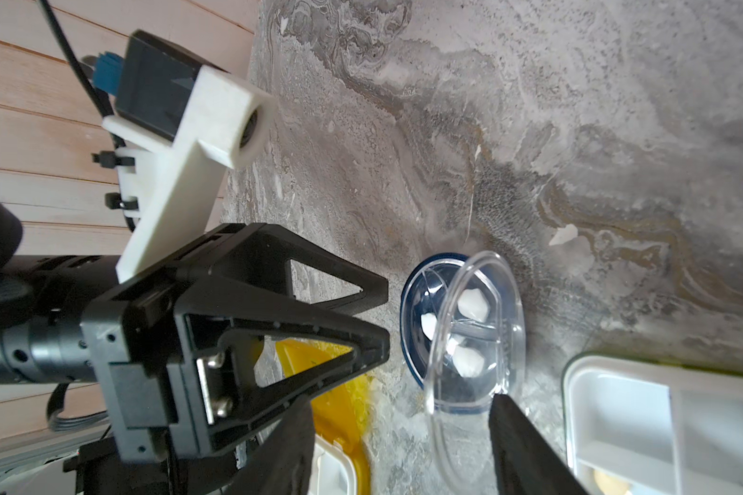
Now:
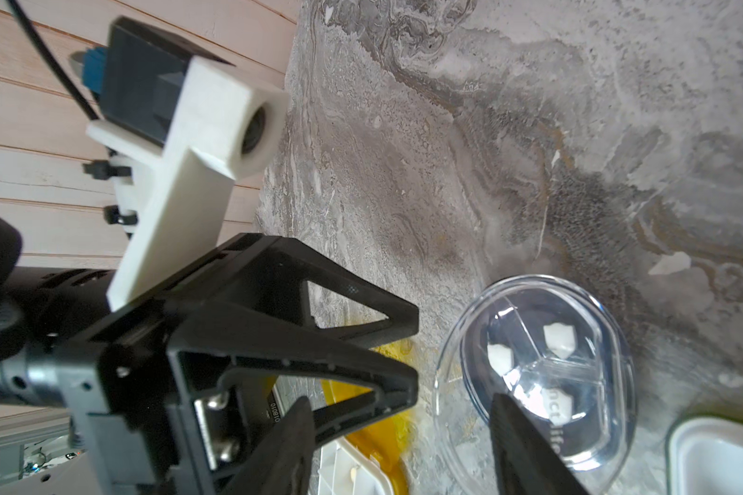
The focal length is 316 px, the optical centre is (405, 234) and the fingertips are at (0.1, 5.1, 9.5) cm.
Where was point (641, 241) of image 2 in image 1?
[542, 217]
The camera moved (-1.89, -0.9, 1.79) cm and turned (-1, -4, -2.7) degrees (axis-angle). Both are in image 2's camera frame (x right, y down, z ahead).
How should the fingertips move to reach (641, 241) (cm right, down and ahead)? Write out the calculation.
Same point in image 1: (542, 217)
Lens distortion: small
With the camera's turn undone = (542, 217) rotated by (1, 4, 2.7) degrees = (570, 218)
Shift in x = 570 - 641 = -71 px
Pixels from centre = 570 - 405 = 165 px
Depth = (focal length * move right - pixels from centre * move ahead) / shift = (316 * (-1.89) - 165 * 1.79) / (-71) = (-597.24 - 295.35) / (-71) = -892.59 / (-71) = 12.6 cm
Right of the camera = (x - centre x) * depth / focal length = (641 - 405) * 12.6 / 316 = 9.4 cm
Down from the camera = (y - centre y) * depth / focal length = (241 - 234) * 12.6 / 316 = 0.3 cm
Offset = (right, down, depth) - fingertips = (9.4, 0.3, 12.6) - (0.1, 5.1, 9.5) = (9.3, -4.8, 3.1) cm
Between the fingers? no
